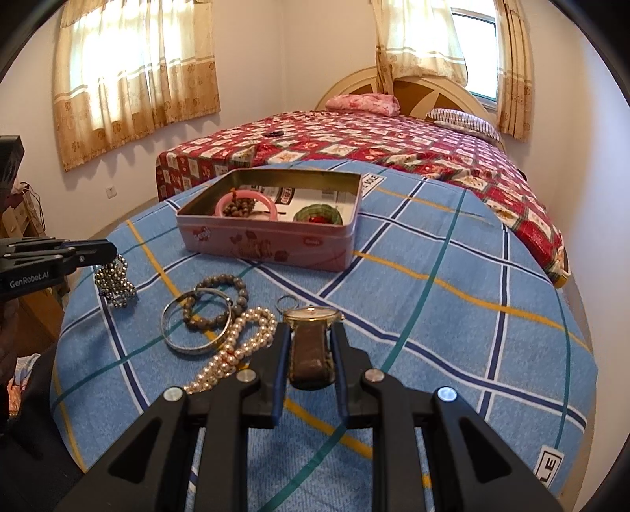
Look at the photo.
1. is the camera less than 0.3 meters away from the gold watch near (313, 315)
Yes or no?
yes
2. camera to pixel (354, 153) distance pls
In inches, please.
21.3
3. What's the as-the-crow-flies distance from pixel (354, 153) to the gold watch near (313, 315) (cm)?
53.4
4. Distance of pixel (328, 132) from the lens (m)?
0.837
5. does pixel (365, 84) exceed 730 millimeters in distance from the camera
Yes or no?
yes
